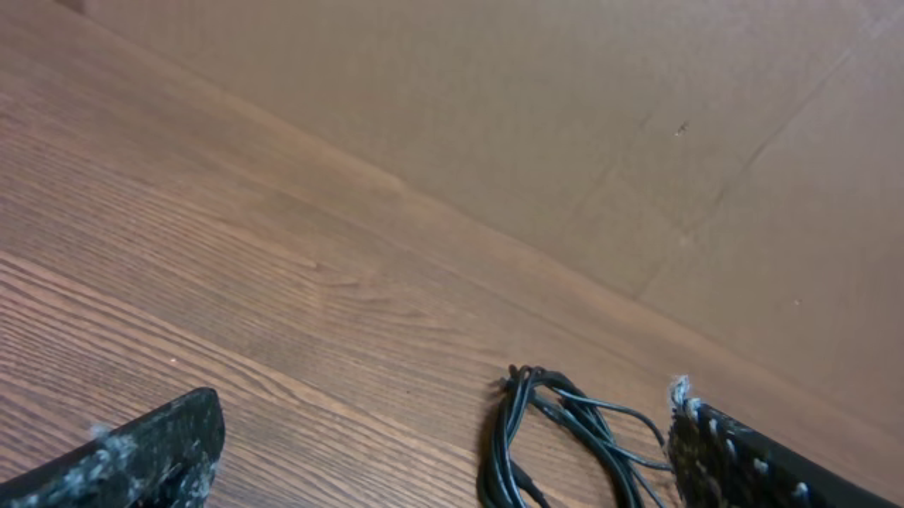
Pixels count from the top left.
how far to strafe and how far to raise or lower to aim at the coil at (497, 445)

3.0 centimetres to the right / 17.4 centimetres down

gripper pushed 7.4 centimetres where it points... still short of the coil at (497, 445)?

yes

